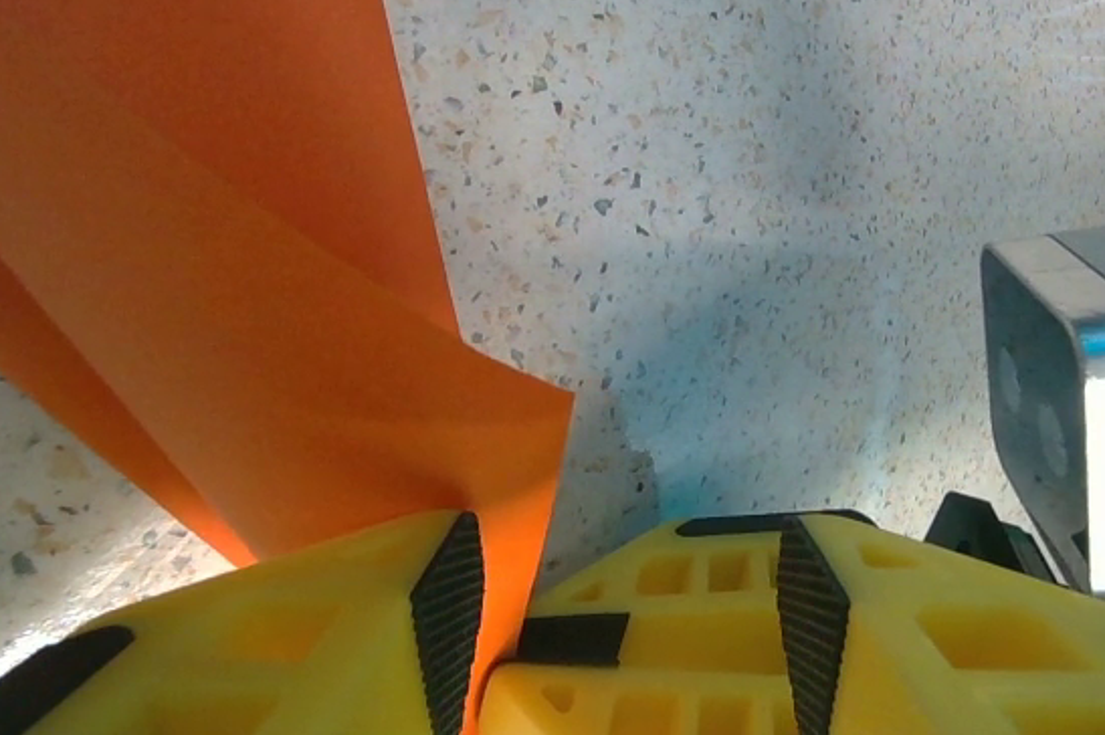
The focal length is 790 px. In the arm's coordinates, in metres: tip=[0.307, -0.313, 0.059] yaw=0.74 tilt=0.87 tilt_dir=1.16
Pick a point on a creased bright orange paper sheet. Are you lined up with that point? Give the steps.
Creased bright orange paper sheet: pixel (209, 273)
Spot straight below the gripper: (481, 478)
Gap right in the picture ~ -0.031 m
Gap up in the picture ~ 0.033 m
Picture right, in the arm's axes = (cos(yaw), sin(yaw)) = (cos(0.74), sin(0.74)) = (0.738, 0.674)
Picture up, in the arm's axes = (-sin(yaw), cos(yaw)) = (-0.674, 0.738)
Move = gap right * picture right + gap up * picture up = -0.031 * (0.738, 0.674) + 0.033 * (-0.674, 0.738) = (-0.045, 0.003) m
Goal = tip + move = (0.307, -0.313) + (-0.045, 0.003) = (0.262, -0.310) m
Length of the move = sqrt((-0.045)**2 + 0.003**2) = 0.045 m
Lined up (within 0.02 m)? 0.045 >= 0.02, so no
